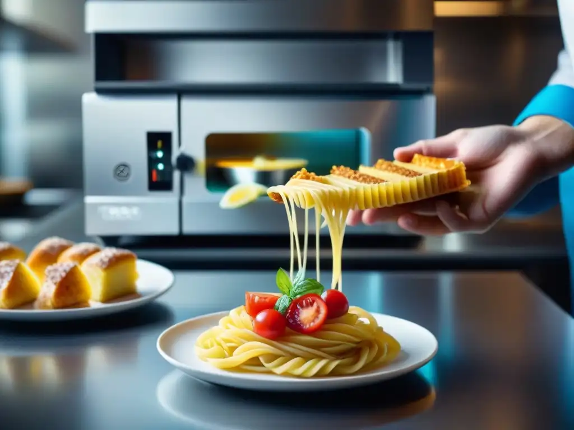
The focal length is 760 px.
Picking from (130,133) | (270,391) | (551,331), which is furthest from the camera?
(130,133)

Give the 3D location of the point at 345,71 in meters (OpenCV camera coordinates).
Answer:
(0.17, -0.40, 2.14)

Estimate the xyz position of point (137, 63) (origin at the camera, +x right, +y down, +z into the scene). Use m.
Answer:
(-0.42, -0.42, 2.12)

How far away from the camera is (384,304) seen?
1.30m

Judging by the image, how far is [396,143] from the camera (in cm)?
194

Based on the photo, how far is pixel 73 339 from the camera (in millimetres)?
1063

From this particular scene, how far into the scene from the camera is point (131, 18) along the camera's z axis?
6.38 ft

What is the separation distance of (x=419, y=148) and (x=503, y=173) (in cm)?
16

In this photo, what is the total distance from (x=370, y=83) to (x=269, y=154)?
0.32 metres

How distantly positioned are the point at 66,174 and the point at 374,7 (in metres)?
1.16

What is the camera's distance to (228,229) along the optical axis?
1.98 m

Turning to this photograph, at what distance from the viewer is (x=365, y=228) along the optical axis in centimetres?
197

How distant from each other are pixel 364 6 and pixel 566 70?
1.71 feet

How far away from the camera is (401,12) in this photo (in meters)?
1.93

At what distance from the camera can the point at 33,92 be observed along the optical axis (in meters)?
2.45

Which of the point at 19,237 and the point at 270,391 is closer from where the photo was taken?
the point at 270,391

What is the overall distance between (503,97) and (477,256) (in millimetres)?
595

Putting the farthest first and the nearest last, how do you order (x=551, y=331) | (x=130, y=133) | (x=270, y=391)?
(x=130, y=133)
(x=551, y=331)
(x=270, y=391)

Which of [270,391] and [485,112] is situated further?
[485,112]

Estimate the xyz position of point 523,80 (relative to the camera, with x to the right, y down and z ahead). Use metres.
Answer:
(0.71, -0.40, 2.28)

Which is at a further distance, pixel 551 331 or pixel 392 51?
pixel 392 51

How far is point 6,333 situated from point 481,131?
90cm

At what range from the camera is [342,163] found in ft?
6.52
